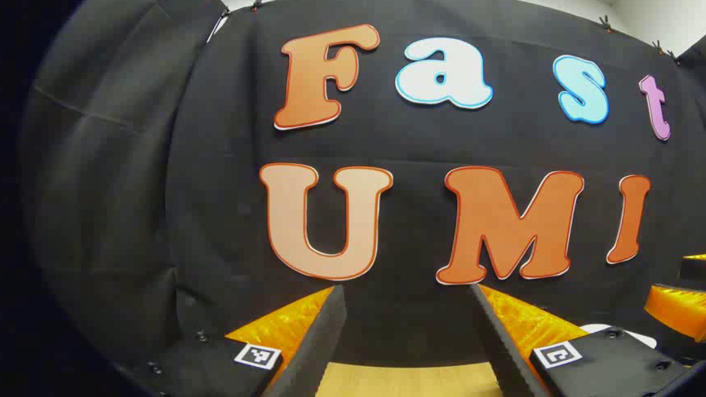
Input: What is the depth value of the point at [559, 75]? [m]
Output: 0.432
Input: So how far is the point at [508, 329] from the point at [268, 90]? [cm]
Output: 70.5
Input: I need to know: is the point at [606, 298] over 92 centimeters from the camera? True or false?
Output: False
